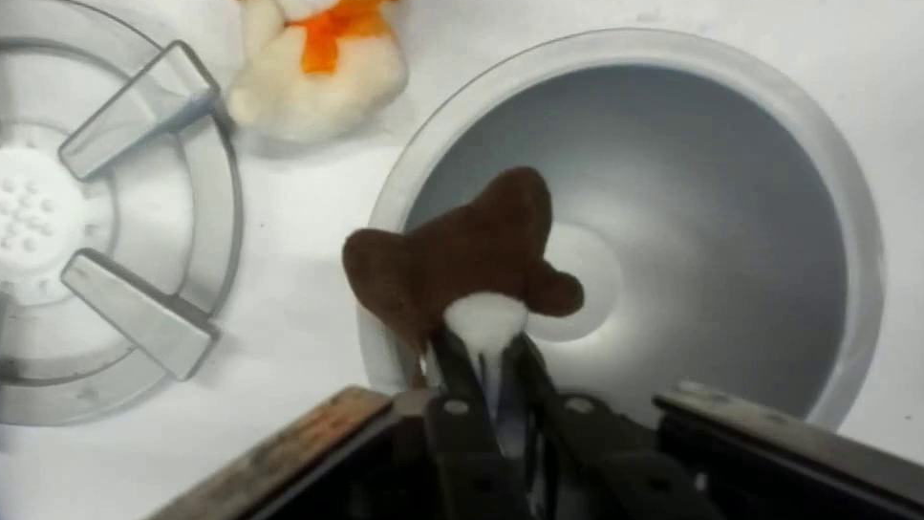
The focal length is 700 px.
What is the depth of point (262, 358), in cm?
23.5
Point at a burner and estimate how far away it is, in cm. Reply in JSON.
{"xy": [17, 211], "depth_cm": 21.4}
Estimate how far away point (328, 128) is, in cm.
21.1
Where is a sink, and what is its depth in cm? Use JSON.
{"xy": [733, 202], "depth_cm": 22.8}
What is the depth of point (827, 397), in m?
0.207
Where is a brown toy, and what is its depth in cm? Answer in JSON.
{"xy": [464, 249], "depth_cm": 17.4}
